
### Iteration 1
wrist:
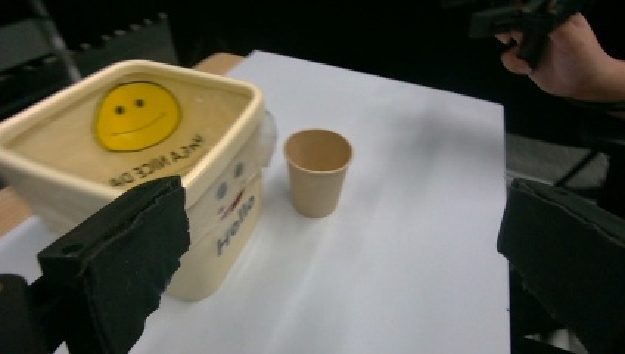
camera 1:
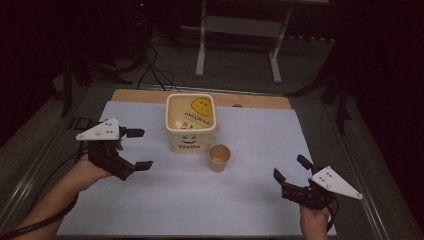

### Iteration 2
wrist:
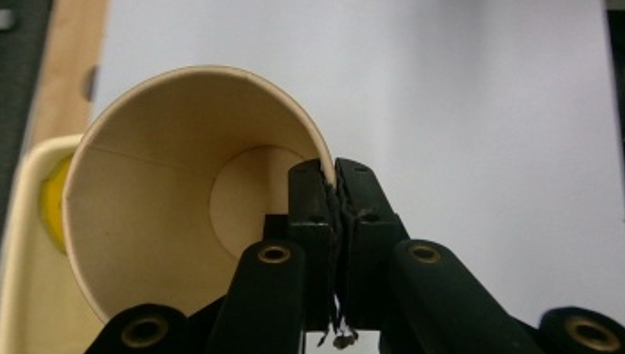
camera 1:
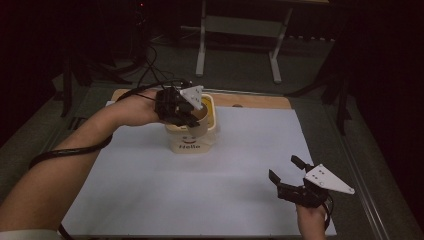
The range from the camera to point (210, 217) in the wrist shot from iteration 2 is 6.9 in.
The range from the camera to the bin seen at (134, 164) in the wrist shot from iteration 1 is 13.6 in.
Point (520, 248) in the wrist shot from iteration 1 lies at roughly 3.2 in from the camera.
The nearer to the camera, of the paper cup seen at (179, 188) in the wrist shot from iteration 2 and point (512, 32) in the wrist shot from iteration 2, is the paper cup seen at (179, 188) in the wrist shot from iteration 2.
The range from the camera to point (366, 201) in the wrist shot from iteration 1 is 15.5 in.
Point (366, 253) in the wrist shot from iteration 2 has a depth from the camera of 3.1 in.
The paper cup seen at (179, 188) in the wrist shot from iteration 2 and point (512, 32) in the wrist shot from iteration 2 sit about 13.4 in from each other.
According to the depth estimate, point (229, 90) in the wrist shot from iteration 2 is 3.9 in from the camera.
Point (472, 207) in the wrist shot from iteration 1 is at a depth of 15.5 in.
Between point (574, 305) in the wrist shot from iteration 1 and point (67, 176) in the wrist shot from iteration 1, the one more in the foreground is point (574, 305) in the wrist shot from iteration 1.
